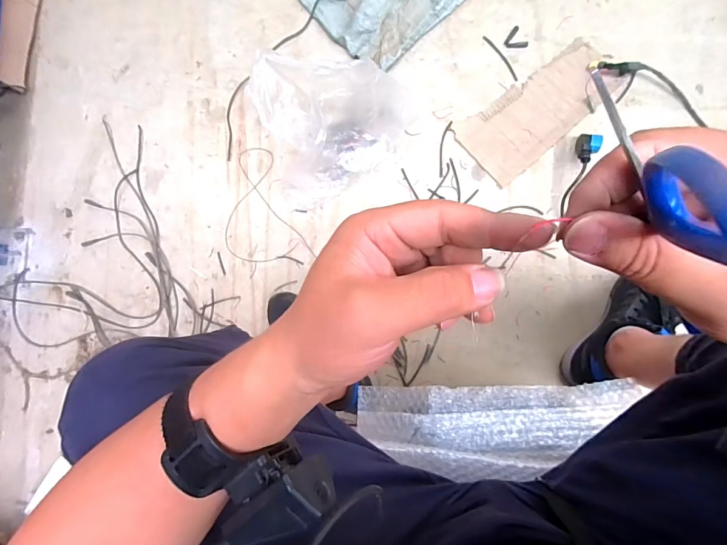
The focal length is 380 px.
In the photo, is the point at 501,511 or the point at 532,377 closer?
the point at 501,511

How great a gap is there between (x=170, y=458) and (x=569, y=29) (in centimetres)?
92.5

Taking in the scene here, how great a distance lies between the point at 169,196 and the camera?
2.799 feet

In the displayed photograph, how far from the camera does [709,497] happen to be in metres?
0.284

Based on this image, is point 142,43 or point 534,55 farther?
point 142,43

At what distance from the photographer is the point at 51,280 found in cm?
88.4

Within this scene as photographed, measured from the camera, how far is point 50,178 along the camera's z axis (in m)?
0.910

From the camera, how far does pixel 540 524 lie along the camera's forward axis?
1.030 feet

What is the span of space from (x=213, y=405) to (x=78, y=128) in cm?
99.8

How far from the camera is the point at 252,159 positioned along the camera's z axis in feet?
2.684

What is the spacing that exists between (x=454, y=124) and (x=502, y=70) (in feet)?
0.460

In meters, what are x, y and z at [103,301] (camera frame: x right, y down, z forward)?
(-0.590, 0.065, 0.861)

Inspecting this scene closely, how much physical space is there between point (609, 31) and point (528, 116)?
22.6 cm

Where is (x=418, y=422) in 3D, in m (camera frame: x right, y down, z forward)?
(0.072, 0.196, 0.498)

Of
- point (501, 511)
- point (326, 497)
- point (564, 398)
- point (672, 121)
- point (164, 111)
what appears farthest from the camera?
point (164, 111)

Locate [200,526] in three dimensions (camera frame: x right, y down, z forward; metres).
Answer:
(-0.101, 0.157, 0.235)

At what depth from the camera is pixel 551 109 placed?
72.2 centimetres

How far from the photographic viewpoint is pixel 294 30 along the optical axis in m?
0.823

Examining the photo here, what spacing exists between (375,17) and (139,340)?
0.749 m

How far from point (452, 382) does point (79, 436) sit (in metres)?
0.589

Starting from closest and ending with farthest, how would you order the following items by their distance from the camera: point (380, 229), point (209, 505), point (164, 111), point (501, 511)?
point (380, 229), point (209, 505), point (501, 511), point (164, 111)

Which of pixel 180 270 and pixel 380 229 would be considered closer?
pixel 380 229

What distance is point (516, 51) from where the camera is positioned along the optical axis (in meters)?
0.745
